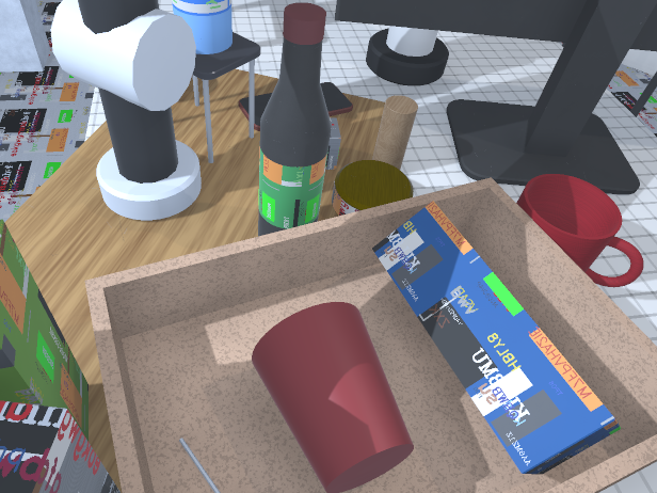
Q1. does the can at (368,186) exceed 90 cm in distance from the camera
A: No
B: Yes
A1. A

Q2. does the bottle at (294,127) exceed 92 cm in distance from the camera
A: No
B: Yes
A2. A

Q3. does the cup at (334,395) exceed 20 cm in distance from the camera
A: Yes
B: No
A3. A

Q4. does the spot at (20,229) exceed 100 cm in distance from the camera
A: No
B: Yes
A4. A

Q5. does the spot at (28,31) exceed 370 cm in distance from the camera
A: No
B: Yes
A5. A

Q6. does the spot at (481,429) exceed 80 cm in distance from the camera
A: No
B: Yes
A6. A

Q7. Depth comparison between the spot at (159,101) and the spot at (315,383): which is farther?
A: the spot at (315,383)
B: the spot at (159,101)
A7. B

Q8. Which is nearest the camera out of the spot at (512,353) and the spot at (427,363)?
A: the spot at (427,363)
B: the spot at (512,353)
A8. B

